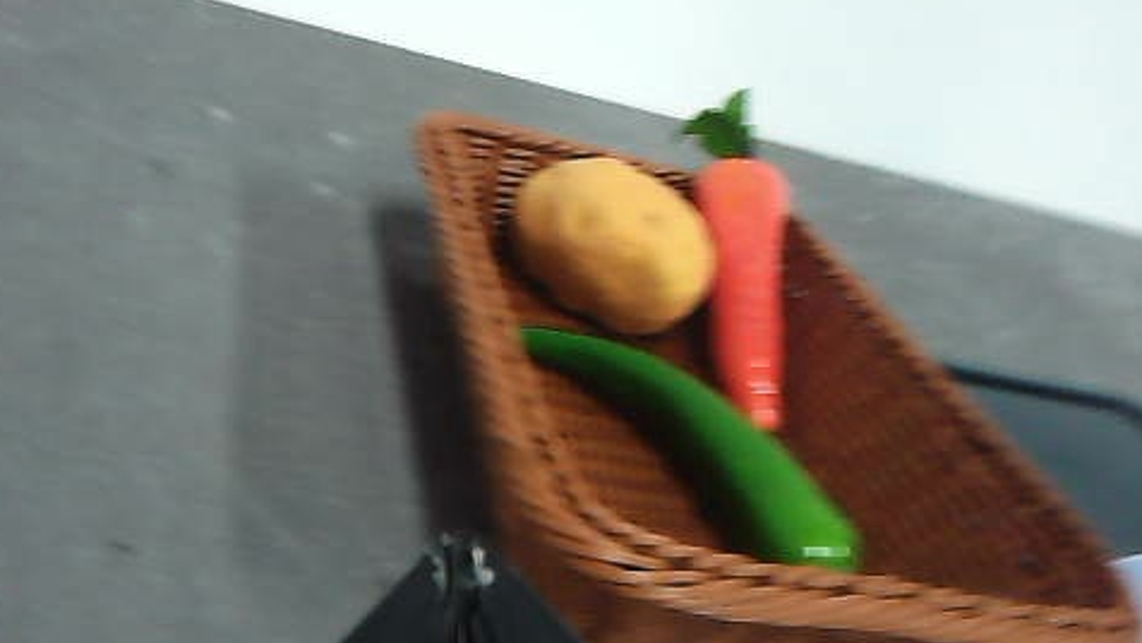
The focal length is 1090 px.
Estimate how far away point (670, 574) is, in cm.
25.1
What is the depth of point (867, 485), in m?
0.40
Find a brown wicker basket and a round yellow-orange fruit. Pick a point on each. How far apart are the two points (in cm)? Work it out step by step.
Brown wicker basket: at (1020, 608), depth: about 28.8 cm
Round yellow-orange fruit: at (612, 243), depth: about 43.3 cm
Offset across the image: about 14.1 cm
Depth offset = 43.3 - 28.8 = 14.5 cm
Total distance = sqrt(offset across the image^2 + depth offset^2) = sqrt(14.1^2 + 14.5^2) = 20.2 cm
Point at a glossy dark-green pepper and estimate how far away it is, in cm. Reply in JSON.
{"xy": [696, 445], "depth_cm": 36.9}
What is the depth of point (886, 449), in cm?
40.2
